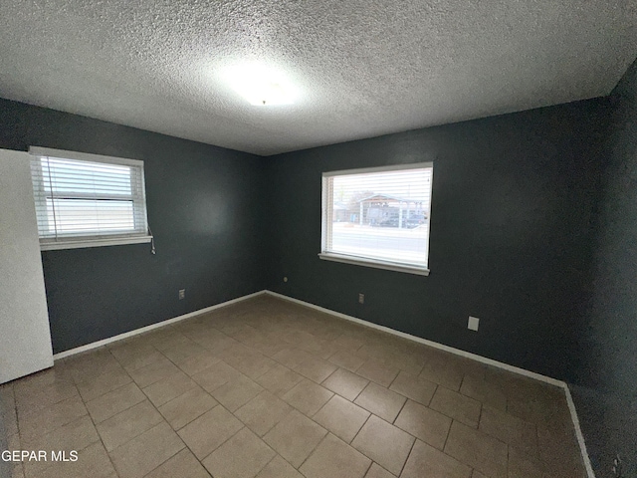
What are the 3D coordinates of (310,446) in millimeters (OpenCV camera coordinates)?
(-54, 1332, 1554)

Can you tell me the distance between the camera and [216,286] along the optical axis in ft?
12.4

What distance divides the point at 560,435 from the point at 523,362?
0.71 metres

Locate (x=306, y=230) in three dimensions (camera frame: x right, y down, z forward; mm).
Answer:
(-198, -134, 3846)

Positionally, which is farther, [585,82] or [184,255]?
[184,255]

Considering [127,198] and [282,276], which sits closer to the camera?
[127,198]

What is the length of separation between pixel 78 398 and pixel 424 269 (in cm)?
335

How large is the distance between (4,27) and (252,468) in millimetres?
2712

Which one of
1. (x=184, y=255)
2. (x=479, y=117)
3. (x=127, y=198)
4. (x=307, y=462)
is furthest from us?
(x=184, y=255)

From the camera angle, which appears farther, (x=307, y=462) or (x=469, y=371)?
(x=469, y=371)

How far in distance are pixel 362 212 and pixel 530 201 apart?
1.71 metres

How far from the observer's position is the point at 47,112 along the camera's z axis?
2.27m

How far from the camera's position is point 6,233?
2.04m

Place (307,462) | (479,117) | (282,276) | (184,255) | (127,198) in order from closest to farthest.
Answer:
(307,462)
(479,117)
(127,198)
(184,255)
(282,276)

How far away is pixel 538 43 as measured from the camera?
4.26 ft

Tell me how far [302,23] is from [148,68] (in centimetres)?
112

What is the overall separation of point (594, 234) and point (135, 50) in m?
3.40

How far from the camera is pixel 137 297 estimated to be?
9.71 feet

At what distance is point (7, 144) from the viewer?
2.12 meters

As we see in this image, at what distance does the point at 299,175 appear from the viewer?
3.84 meters

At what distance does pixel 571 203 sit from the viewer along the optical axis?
6.59 ft

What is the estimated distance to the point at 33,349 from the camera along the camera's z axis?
7.14 feet

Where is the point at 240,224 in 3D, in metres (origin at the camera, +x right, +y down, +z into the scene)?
(-1.30, -0.24, 4.04)
